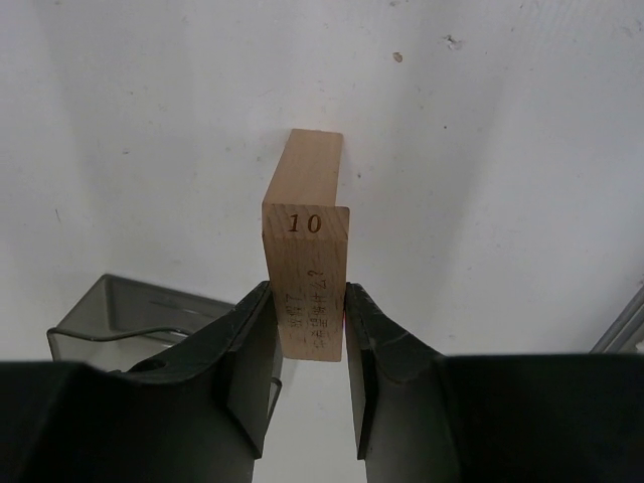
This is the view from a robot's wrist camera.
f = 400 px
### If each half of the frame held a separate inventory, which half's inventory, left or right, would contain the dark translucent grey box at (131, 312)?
Left.

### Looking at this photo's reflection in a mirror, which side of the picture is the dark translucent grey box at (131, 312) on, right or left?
Right.

